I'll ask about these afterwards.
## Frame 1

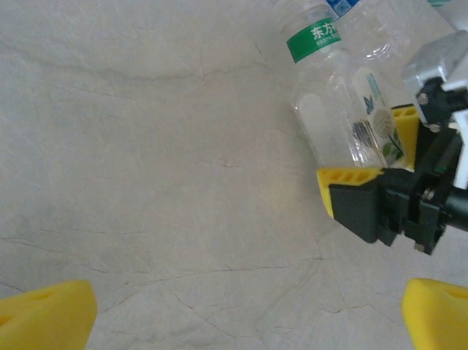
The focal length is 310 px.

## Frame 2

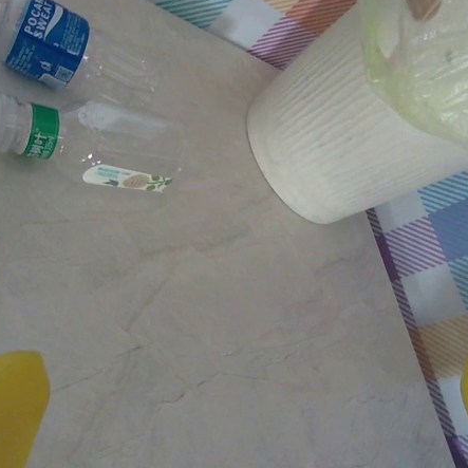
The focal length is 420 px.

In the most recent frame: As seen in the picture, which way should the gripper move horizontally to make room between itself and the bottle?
right

